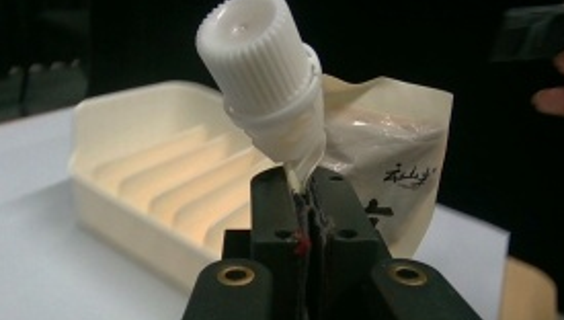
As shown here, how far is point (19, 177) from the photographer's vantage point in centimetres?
38.2

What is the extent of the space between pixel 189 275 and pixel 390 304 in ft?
0.790

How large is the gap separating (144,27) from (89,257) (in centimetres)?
113.6

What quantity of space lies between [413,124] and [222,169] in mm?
240

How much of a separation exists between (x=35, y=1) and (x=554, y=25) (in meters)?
2.534

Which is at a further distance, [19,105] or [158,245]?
[19,105]

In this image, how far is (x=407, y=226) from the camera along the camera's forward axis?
0.130 metres

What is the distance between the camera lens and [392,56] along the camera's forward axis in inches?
36.50

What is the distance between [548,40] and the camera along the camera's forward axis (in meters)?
0.230

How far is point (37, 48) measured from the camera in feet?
7.590

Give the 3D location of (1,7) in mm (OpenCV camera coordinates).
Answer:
(-1349, -733, 2099)

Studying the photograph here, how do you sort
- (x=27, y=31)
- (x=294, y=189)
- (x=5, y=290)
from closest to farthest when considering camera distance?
(x=294, y=189) < (x=5, y=290) < (x=27, y=31)

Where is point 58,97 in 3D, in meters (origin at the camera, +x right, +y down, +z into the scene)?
(-1.087, -0.304, 2.121)

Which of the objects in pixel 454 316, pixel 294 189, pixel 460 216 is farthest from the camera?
pixel 460 216

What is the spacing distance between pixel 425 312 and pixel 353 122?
0.065 metres

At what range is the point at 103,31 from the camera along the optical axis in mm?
1436

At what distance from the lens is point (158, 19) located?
127.5cm

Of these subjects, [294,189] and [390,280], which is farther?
[294,189]

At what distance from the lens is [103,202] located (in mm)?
303

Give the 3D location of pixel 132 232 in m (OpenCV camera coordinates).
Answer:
(-0.104, 0.051, 0.301)

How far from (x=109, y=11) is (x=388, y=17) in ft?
2.978

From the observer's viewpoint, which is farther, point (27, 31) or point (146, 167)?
point (27, 31)

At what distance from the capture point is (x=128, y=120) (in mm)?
368
